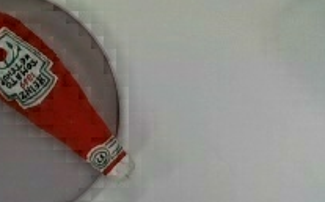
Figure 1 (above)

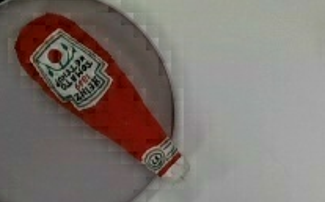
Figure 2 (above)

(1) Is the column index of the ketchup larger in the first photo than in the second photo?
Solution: No.
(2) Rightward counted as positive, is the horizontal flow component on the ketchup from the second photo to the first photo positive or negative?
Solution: Negative.
